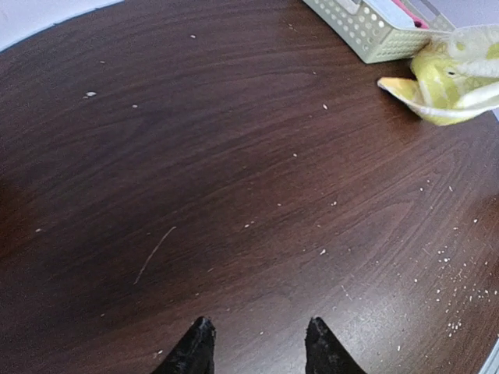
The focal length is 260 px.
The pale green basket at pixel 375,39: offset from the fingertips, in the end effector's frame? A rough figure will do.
Using the gripper's own axes, the move from the fingertips to the pale green basket at pixel 375,39 is 16cm right, 16cm up and 29cm forward.
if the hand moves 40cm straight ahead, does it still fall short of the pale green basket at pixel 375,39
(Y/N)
N.
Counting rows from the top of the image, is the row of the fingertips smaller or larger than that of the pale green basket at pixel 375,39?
The row number is larger for the fingertips.
